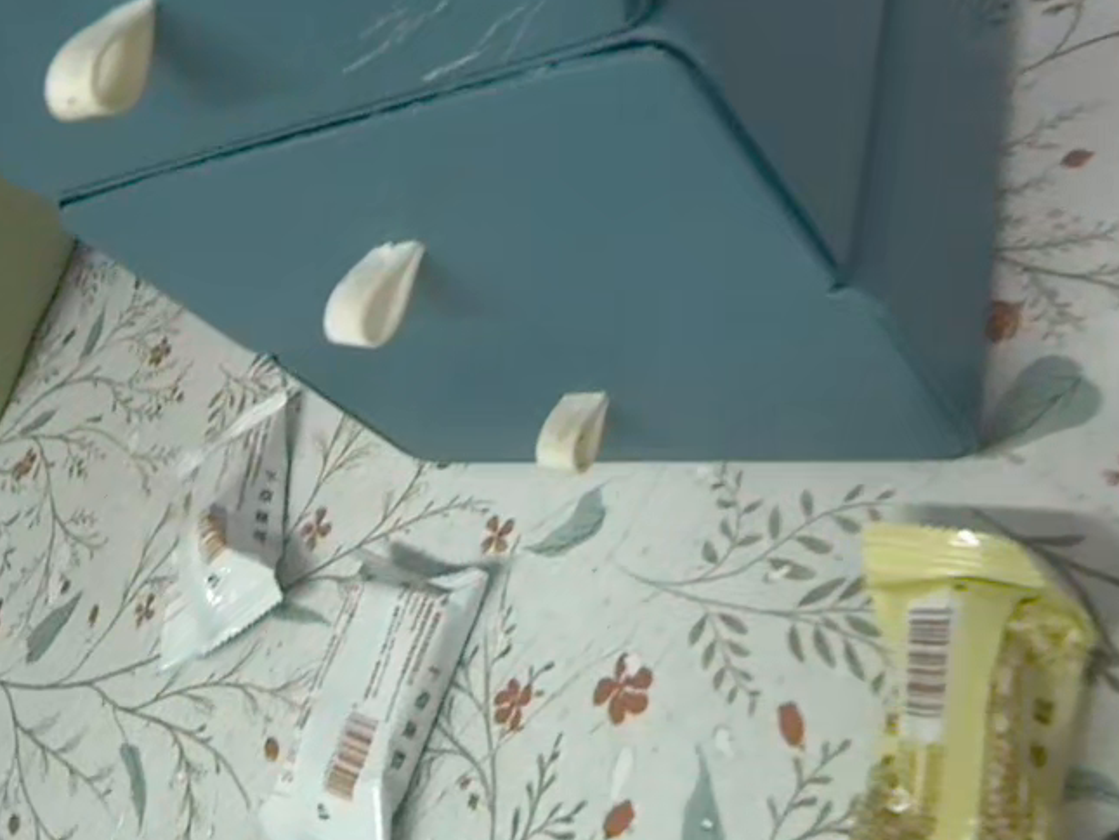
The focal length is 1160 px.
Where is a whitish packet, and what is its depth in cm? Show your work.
Pixel: (240, 474)
Endpoints: (216, 647), (253, 406)
Size in the image = sqrt((253 - 216)**2 + (647 - 406)**2) = 244 px
Actual size ~ 8.5 cm
Distance = focal length * actual size / size in the image = 1160 * 8.5 / 244 = 40.4 cm
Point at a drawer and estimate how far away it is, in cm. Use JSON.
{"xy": [621, 264], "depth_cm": 24.1}
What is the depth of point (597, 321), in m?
0.267
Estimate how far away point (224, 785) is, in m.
0.372
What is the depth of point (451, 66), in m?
0.200
